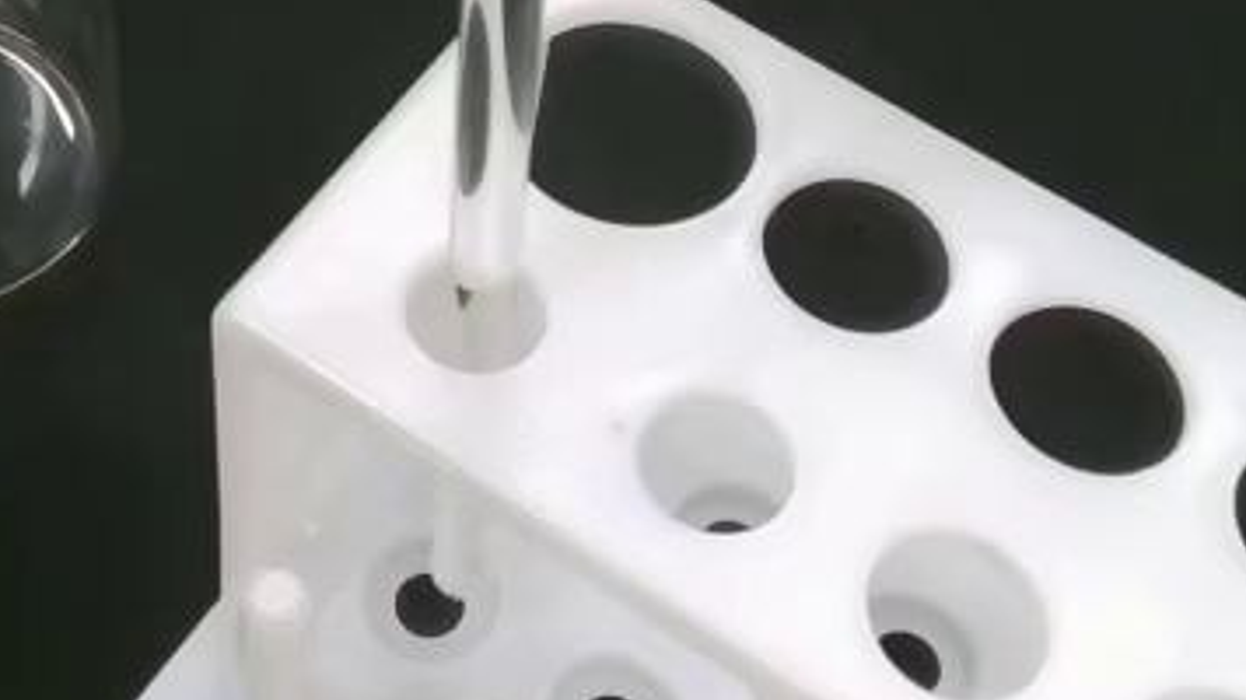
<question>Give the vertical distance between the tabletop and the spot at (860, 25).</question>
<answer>0 millimetres</answer>
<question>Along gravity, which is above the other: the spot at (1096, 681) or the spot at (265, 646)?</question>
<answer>The spot at (1096, 681)</answer>
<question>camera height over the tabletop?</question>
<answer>290 millimetres</answer>
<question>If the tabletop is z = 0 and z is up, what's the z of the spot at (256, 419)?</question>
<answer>68 millimetres</answer>
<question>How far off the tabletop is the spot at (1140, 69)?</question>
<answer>0 millimetres</answer>
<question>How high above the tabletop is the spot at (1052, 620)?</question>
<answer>87 millimetres</answer>
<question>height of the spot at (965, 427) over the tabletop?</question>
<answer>87 millimetres</answer>
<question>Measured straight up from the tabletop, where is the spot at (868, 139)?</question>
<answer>87 millimetres</answer>
